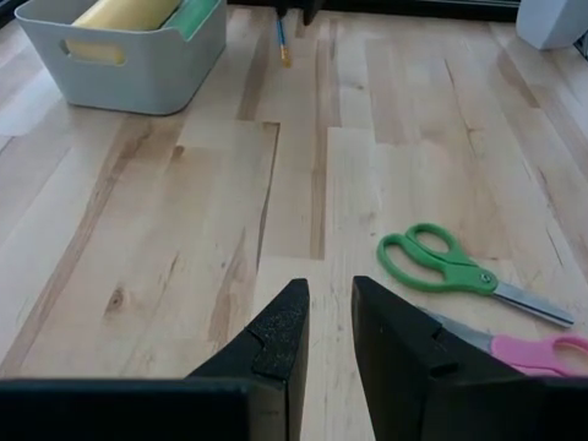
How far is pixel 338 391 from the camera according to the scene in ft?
0.69

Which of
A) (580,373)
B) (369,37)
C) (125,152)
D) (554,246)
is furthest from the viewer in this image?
(369,37)

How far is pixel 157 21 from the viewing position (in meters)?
0.38

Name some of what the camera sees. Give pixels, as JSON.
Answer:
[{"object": "green bottle", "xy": [201, 11]}]

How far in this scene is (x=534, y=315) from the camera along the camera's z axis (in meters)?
0.24

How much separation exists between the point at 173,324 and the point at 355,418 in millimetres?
116

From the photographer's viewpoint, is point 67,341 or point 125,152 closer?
point 67,341

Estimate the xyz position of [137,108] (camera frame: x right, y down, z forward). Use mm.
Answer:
(-145, -104, 367)

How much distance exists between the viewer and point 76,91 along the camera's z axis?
365 millimetres

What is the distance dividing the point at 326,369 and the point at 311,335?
0.02m

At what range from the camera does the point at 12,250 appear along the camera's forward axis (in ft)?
0.87

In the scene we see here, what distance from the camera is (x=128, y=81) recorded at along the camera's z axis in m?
0.34

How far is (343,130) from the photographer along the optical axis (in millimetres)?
370

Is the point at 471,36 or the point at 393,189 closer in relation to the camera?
the point at 393,189

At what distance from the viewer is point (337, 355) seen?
225 mm

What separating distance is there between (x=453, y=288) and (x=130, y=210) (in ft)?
0.77

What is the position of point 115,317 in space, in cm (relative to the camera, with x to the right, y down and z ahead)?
(-10.7, 5.8, 23.6)

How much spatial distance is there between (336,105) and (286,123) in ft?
0.19
